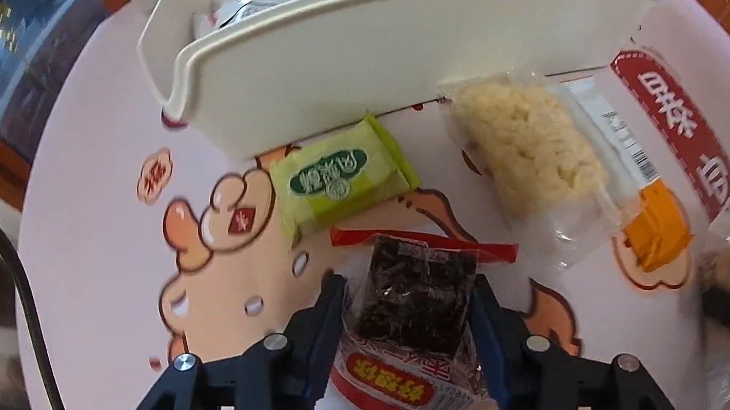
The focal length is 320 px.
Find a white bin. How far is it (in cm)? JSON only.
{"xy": [556, 1], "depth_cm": 12.0}
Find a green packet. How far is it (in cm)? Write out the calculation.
Pixel: (353, 169)
Opposite edges: (277, 203), (399, 147)
Span in pixels = √((399 − 277)² + (203 − 147)²) = 134 px
Real span ≈ 6.4 cm
Distance = focal length × real span / span in pixels = 320 × 6.4 / 134 = 15.3 cm
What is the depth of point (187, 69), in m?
0.09
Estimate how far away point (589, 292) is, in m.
0.14
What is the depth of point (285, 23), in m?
0.10
